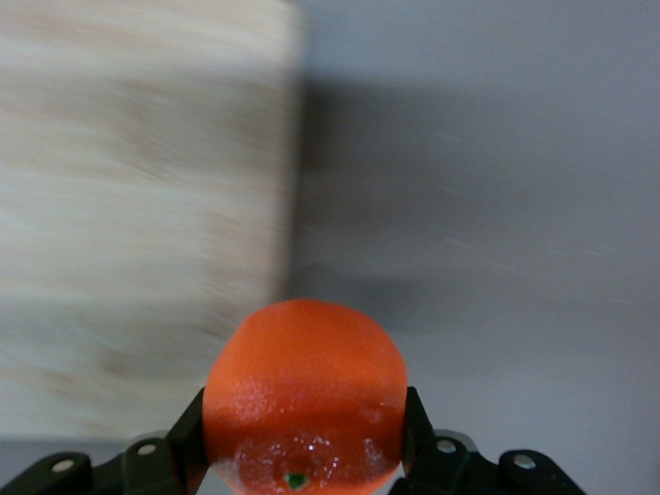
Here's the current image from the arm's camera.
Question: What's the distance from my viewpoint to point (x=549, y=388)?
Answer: It's 253 mm away.

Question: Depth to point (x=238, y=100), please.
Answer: 151 mm, roughly.

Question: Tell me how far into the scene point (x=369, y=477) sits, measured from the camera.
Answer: The depth is 121 mm.

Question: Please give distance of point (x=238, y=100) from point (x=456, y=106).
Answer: My estimate is 89 mm.

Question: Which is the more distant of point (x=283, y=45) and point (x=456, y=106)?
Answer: Point (x=456, y=106) is deeper.

